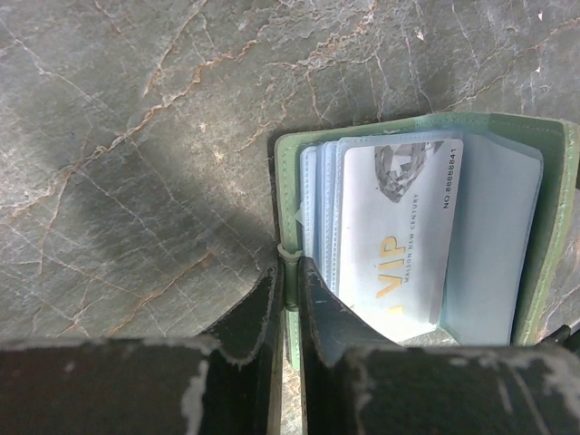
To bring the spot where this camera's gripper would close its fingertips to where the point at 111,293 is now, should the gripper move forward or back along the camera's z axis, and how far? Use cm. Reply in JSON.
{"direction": "back", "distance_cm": 2.1}

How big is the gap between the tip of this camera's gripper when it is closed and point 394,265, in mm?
44

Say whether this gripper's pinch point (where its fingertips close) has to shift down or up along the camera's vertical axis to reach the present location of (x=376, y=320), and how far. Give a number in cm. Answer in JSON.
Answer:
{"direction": "down", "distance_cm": 2.5}

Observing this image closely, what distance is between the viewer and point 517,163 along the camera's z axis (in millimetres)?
122

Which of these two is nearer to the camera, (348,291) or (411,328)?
(348,291)

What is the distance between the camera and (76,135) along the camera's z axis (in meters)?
0.11

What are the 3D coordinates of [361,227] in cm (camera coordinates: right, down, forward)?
(2.7, 0.4, 14.6)

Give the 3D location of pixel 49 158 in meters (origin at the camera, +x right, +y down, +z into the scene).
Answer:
(-0.066, -0.016, 0.109)

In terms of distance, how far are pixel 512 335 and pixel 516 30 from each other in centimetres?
13.2

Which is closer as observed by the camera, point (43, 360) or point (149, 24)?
point (43, 360)

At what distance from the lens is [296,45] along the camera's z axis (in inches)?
5.11

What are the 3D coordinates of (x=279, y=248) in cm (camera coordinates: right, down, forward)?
(-0.4, 1.2, 14.9)

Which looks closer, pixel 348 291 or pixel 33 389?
pixel 33 389

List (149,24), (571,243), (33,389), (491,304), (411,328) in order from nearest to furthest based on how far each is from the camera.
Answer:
(33,389) < (149,24) < (491,304) < (411,328) < (571,243)

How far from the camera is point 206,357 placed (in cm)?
3.3

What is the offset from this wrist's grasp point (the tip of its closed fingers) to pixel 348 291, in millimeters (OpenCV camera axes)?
(23, 10, 6)

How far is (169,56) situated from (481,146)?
0.358 feet

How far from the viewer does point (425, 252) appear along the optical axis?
163 millimetres

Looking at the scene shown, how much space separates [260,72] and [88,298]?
0.09 m

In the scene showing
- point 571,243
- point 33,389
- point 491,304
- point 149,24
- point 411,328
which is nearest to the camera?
point 33,389

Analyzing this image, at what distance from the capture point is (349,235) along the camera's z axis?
145 millimetres

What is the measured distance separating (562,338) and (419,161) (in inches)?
9.59

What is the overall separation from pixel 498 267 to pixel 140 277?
124mm

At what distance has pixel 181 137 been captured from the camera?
0.12 meters

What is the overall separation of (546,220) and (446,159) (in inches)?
1.69

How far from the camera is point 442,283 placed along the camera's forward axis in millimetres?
174

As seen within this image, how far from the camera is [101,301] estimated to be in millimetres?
127
